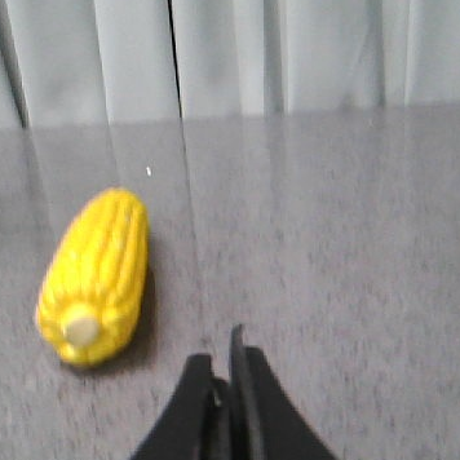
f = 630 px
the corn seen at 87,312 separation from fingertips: 0.181 metres
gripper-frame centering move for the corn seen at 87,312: 0.061 metres left, 0.066 metres down
